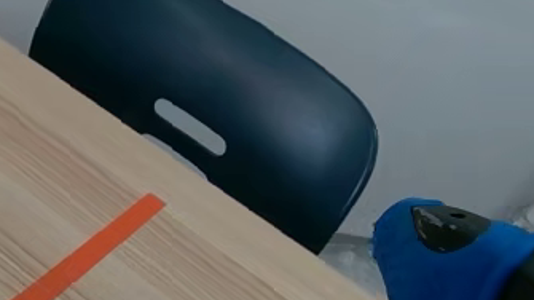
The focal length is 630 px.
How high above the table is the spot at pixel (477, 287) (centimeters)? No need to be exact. about 32 cm
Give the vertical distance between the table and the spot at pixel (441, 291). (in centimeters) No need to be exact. about 31 cm
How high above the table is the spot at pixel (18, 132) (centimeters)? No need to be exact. about 0 cm
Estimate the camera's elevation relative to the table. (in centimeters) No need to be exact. about 37 cm
